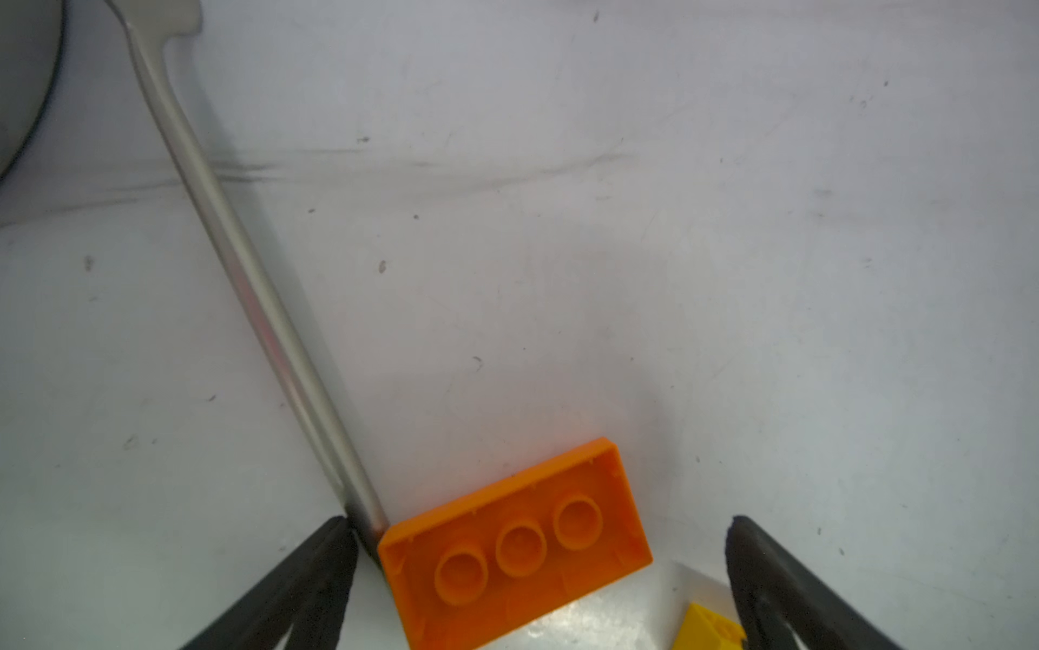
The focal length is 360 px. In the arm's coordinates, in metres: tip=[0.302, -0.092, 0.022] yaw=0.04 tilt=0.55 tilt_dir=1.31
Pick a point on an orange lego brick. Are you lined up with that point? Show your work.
Orange lego brick: pixel (514, 548)
Spot straight below the gripper: (538, 533)
Offset right in the image ≈ -0.007 m
Offset up in the image ≈ -0.002 m
Image right, in the arm's axes = (cos(yaw), sin(yaw)) = (cos(0.04), sin(0.04)) = (0.999, 0.040)
Image up, in the arm's axes = (-sin(yaw), cos(yaw)) = (-0.040, 0.999)
Move = offset right × image right + offset up × image up = -0.007 × (0.999, 0.040) + (-0.002) × (-0.040, 0.999) = (-0.007, -0.002) m
Target = tip + move = (0.302, -0.092) + (-0.007, -0.002) = (0.295, -0.094) m
Distance to move = √((-0.007)² + (-0.002)²) = 0.007 m
Lined up (within 0.02 m)? 0.007 < 0.02, so yes
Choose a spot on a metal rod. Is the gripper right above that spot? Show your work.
Metal rod: pixel (236, 253)
Spot straight below the gripper: (538, 533)
Offset right in the image ≈ -0.079 m
Offset up in the image ≈ 0.068 m
Image right, in the arm's axes = (cos(yaw), sin(yaw)) = (cos(0.04), sin(0.04)) = (0.999, 0.040)
Image up, in the arm's axes = (-sin(yaw), cos(yaw)) = (-0.040, 0.999)
Move = offset right × image right + offset up × image up = -0.079 × (0.999, 0.040) + 0.068 × (-0.040, 0.999) = (-0.082, 0.065) m
Target = tip + move = (0.302, -0.092) + (-0.082, 0.065) = (0.220, -0.027) m
Distance to move = √((-0.082)² + 0.065²) = 0.105 m
Lined up (within 0.02 m)? 0.105 ≥ 0.02, so no
